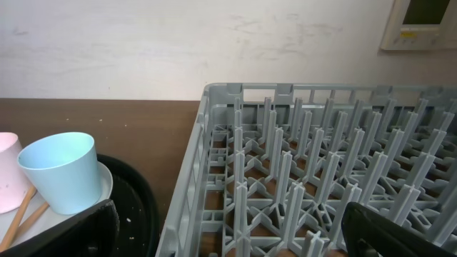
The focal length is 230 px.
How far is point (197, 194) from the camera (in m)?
0.251
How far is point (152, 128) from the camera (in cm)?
50.5
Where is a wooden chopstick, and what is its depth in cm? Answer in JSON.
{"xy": [11, 234], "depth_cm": 24.4}
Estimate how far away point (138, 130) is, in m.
0.499
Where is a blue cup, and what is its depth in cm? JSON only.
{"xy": [66, 150], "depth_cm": 30.3}
